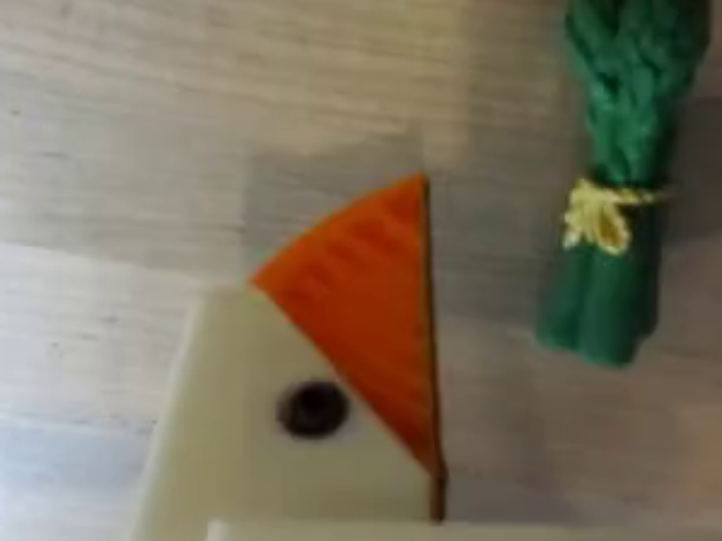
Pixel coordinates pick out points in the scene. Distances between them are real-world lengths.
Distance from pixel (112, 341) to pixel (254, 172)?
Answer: roughly 6.1 centimetres
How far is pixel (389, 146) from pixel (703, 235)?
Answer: roughly 9.3 centimetres
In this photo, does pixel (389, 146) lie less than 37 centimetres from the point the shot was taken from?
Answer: yes
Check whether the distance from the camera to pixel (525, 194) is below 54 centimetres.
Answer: yes
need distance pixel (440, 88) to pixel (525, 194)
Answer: roughly 3.7 centimetres
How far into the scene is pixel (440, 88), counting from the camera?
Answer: roughly 23.1 centimetres
